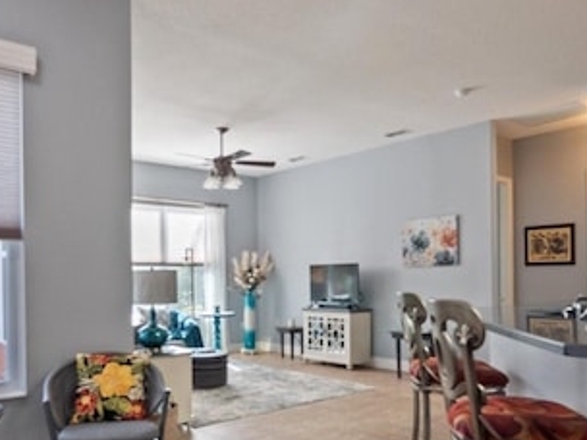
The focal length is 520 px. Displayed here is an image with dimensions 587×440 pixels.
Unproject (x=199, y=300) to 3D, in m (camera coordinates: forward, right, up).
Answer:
(8.24, -1.51, -1.34)

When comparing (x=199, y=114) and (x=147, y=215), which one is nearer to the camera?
(x=199, y=114)

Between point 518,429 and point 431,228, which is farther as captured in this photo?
point 431,228

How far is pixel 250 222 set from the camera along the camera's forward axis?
8.89 m

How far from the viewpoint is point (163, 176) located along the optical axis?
7859mm

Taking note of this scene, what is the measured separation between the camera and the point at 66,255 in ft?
9.50

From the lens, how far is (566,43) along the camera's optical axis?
13.0 feet

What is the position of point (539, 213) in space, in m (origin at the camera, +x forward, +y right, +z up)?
(6.57, 3.13, 0.05)

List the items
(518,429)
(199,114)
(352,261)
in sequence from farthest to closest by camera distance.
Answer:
(352,261) → (199,114) → (518,429)

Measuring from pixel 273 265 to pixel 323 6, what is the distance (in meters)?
5.59

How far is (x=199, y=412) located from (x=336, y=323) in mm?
2878

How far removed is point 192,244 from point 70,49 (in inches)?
211

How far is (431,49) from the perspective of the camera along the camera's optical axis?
4.11 meters

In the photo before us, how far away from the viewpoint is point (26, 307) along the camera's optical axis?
272 cm

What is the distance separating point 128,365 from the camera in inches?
110

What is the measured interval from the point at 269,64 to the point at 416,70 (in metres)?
1.25

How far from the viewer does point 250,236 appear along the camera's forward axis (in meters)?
8.85

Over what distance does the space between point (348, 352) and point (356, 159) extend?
2.76m

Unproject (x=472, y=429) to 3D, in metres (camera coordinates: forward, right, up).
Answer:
(1.59, 0.58, -0.68)

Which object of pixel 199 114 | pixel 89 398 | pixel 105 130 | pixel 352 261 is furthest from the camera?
pixel 352 261

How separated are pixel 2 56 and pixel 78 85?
1.31 ft

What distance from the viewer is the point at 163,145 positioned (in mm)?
6839
